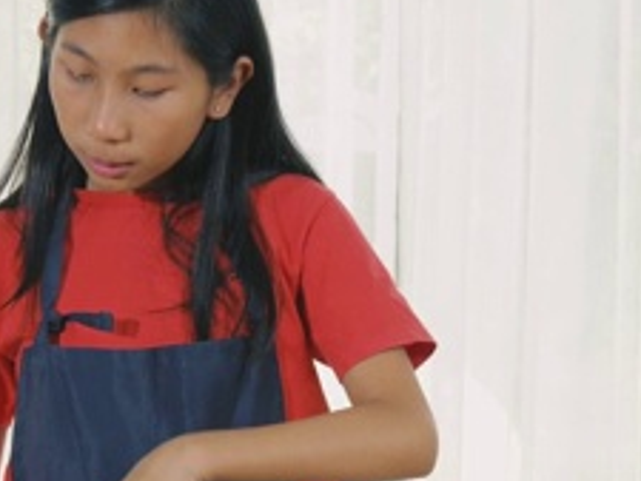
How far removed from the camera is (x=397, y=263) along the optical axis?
314 cm

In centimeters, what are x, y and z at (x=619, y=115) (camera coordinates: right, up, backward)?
(49, 20, -323)

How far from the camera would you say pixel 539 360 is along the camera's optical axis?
3.22 meters

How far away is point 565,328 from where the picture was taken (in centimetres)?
323

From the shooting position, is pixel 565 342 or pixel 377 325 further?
pixel 565 342

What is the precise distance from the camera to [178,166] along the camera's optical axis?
201 cm

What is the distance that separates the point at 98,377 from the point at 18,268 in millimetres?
161

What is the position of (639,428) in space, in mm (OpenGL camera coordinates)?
(530, -312, -3275)

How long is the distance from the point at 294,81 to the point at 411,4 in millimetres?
219

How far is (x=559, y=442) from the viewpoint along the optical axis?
10.6ft

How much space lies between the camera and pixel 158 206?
2025 millimetres

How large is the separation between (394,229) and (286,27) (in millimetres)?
356

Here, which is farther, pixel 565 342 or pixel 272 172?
pixel 565 342

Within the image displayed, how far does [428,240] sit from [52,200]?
1.18 metres

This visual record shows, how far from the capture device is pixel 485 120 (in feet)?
10.4

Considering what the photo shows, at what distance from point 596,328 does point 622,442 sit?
20cm

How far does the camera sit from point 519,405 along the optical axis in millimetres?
3173

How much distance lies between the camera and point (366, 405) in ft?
6.22

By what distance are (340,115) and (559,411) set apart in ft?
2.00

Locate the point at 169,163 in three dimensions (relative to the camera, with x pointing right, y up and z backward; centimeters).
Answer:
(-15, 7, -193)
